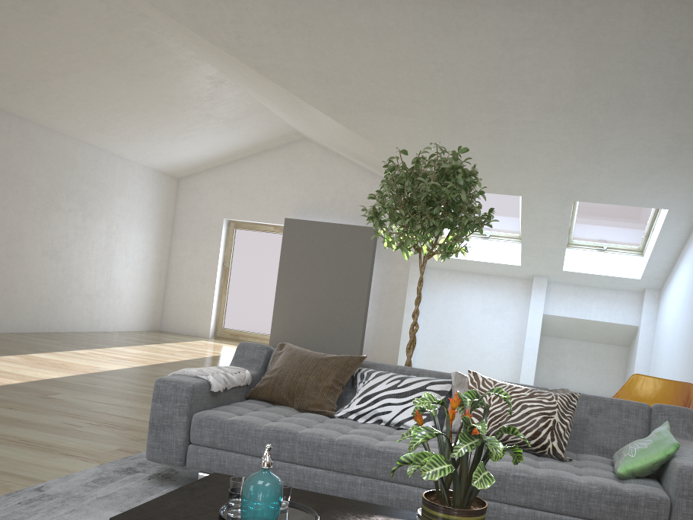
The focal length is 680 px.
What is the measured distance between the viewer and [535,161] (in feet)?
23.8

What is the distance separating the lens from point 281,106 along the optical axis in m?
9.23

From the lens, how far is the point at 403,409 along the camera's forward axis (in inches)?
130

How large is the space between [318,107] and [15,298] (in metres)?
4.94

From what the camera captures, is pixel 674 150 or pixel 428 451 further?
pixel 674 150

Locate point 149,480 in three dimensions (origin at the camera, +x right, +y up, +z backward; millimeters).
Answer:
(-965, -1082, -3314)

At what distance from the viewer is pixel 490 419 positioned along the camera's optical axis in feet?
10.1

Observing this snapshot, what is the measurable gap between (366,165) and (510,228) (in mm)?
2703

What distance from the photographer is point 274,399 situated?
3.57m

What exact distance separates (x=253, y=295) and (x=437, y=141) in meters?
5.89

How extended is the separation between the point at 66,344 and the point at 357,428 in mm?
6477

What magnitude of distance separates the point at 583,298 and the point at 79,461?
25.5ft

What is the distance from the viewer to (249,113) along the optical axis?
10526mm

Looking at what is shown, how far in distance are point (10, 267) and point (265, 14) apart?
513 centimetres

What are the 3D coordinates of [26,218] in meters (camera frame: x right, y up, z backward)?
(-4.20, 0.52, -9.36)

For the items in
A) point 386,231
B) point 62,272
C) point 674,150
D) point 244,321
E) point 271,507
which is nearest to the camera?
point 271,507

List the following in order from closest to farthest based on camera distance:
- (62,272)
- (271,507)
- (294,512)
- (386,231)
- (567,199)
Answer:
1. (271,507)
2. (294,512)
3. (386,231)
4. (567,199)
5. (62,272)

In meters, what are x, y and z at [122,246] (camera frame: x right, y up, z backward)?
(-3.60, 0.20, -11.32)

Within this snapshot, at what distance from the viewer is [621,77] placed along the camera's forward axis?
589 cm

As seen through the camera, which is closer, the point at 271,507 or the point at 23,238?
the point at 271,507

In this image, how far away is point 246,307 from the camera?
1232cm

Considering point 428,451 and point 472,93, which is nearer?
point 428,451

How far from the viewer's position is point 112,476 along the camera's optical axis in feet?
10.9
